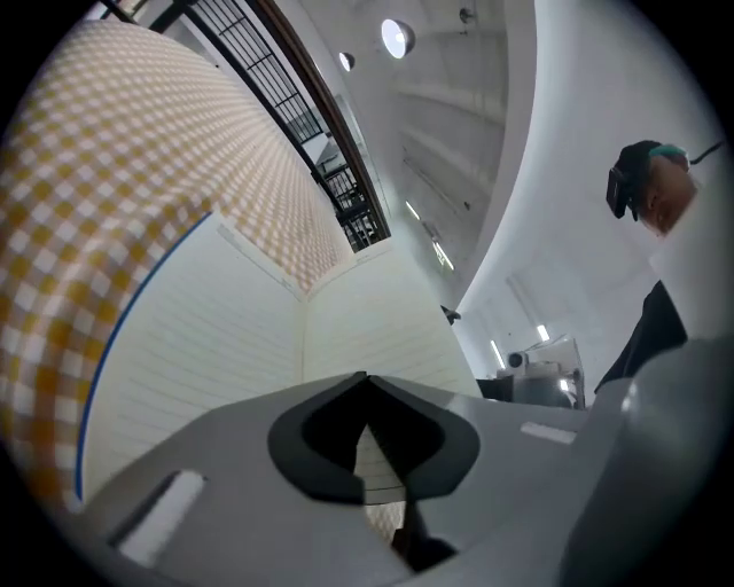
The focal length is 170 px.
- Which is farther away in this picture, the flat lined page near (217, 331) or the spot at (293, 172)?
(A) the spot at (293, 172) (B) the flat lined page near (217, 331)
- A
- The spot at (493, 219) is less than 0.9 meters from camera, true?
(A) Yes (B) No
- B
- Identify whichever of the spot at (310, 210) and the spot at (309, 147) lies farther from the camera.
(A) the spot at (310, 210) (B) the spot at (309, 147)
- B
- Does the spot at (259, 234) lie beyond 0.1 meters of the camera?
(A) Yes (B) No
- A
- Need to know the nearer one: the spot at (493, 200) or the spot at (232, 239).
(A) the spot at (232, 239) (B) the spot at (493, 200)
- A
